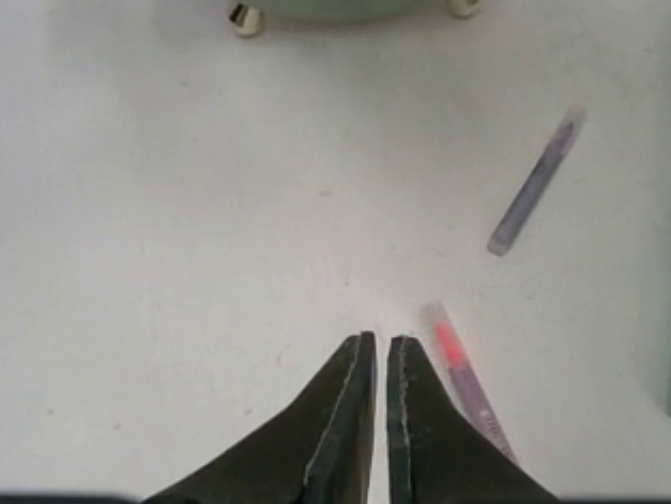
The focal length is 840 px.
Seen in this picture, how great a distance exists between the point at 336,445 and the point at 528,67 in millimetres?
489

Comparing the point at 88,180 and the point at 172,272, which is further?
the point at 88,180

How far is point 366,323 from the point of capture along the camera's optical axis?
44.7 cm

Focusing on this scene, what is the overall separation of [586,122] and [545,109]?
1.07 inches

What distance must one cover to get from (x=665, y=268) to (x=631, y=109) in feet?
0.401

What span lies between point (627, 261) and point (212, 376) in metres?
0.232

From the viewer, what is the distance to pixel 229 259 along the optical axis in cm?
48.4

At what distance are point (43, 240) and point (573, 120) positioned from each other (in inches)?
12.93

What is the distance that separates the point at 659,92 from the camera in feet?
1.708

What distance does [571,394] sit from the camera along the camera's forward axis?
1.335ft

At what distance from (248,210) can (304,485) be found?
0.423 metres

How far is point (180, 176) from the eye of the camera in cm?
52.6

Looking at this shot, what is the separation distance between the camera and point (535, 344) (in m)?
0.426

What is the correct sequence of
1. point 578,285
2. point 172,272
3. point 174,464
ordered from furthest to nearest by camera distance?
point 172,272 → point 578,285 → point 174,464

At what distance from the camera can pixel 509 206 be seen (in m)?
0.479

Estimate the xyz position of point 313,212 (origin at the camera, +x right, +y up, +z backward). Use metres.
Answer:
(-0.012, 0.023, -0.497)

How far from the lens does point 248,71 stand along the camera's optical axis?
57.7 centimetres

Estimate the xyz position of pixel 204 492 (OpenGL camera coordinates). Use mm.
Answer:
(-13, -23, -82)

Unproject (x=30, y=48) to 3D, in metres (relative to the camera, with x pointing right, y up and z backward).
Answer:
(-0.216, 0.145, -0.620)

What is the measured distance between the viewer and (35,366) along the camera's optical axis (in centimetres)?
45.7

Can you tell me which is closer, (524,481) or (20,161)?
(524,481)

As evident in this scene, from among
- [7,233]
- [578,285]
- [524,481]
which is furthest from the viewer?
[7,233]
